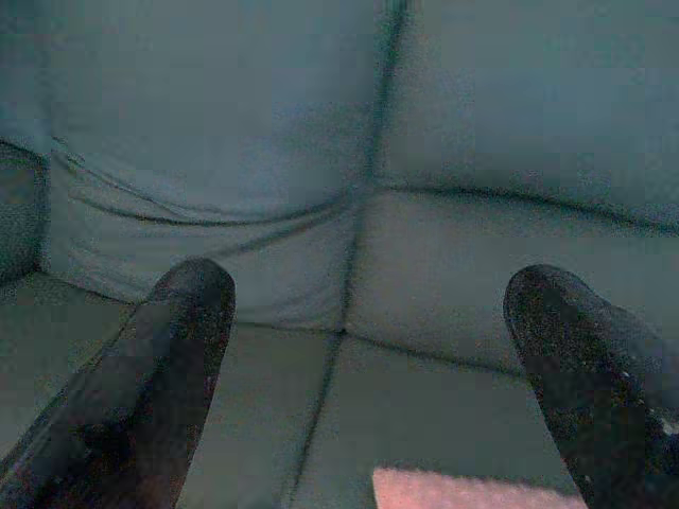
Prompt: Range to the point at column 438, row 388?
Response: The estimated depth of the point at column 438, row 388 from the camera is 0.528 metres.

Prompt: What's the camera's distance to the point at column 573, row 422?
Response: The point at column 573, row 422 is at a depth of 0.074 metres.

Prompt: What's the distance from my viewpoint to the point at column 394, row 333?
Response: The point at column 394, row 333 lies at roughly 0.594 metres from the camera.

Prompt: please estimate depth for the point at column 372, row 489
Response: Relative to the camera, the point at column 372, row 489 sits at a depth of 0.414 metres.

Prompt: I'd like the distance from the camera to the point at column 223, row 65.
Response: The point at column 223, row 65 appears at a camera distance of 0.508 metres.

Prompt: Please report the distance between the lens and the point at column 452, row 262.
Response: The estimated depth of the point at column 452, row 262 from the camera is 0.566 metres.

